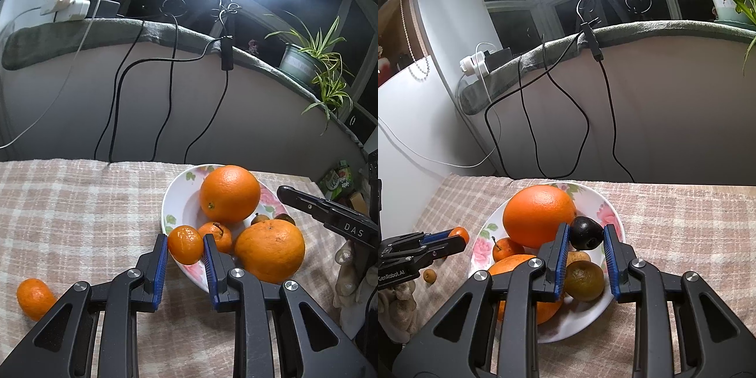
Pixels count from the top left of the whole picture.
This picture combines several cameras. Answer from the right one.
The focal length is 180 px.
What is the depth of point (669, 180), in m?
0.364
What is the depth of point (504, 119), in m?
0.408
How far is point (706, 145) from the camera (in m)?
0.270
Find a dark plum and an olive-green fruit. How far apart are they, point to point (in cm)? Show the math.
Dark plum: at (585, 236), depth ~ 11.6 cm
Olive-green fruit: at (585, 280), depth ~ 11.4 cm
Offset in the image plane ~ 3.3 cm
Depth offset = 11.6 - 11.4 = 0.2 cm
Total distance = sqrt(offset in the image plane**2 + depth offset**2) = sqrt(3.3**2 + 0.2**2) = 3.3 cm
